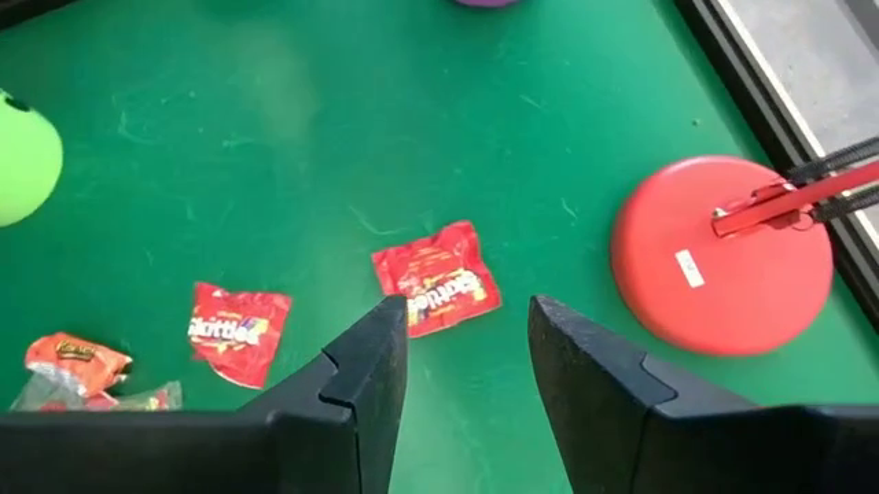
Q: Find the left/right offset of the red packet at (438, 279) relative to the tips of the gripper. Give it in meters. A rough figure will do.
A: 0.01m to the left
Q: What is the projected distance from the fingertips to the red packet at (438, 279) along the approach direction?
1. 0.21m
2. 0.12m
A: 1
